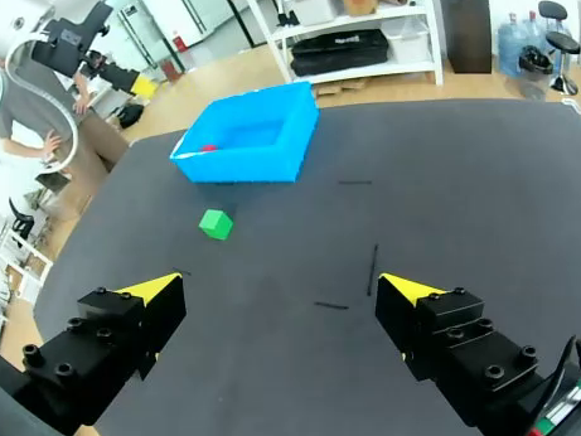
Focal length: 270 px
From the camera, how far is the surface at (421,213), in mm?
Its depth is about 280 mm.
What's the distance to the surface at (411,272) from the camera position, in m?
Roughly 0.250 m.
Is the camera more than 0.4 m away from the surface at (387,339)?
No
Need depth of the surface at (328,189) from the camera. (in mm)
That's 354 mm.
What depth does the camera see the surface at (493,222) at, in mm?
Around 235 mm.
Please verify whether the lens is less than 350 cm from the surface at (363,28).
Yes
